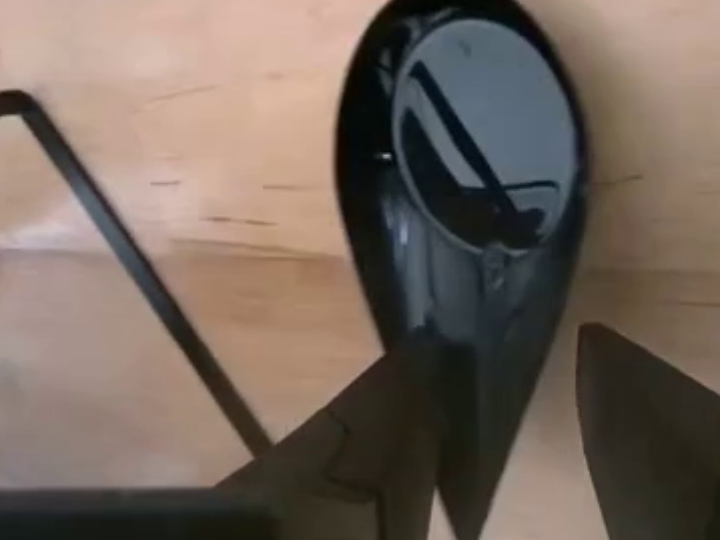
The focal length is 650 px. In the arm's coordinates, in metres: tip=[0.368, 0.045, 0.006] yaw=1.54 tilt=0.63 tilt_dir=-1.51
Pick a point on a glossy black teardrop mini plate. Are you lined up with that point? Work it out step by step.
Glossy black teardrop mini plate: at (462, 149)
Where the gripper would land if lowered vertically: (513, 353)
Error right in the picture ≈ -0.012 m
Error up in the picture ≈ 0.033 m
Picture right, in the arm's axes = (cos(yaw), sin(yaw)) = (cos(1.54), sin(1.54)) = (0.031, 1.000)
Picture up, in the arm's axes = (-sin(yaw), cos(yaw)) = (-1.000, 0.031)
Move = error right · picture right + error up · picture up = -0.012 · (0.031, 1.000) + 0.033 · (-1.000, 0.031) = (-0.033, -0.011) m
New position = tip + move = (0.368, 0.045) + (-0.033, -0.011) = (0.335, 0.034) m
Distance to move = √((-0.033)² + (-0.011)²) = 0.035 m
Lined up (within 0.02 m)? 0.035 ≥ 0.02, so no
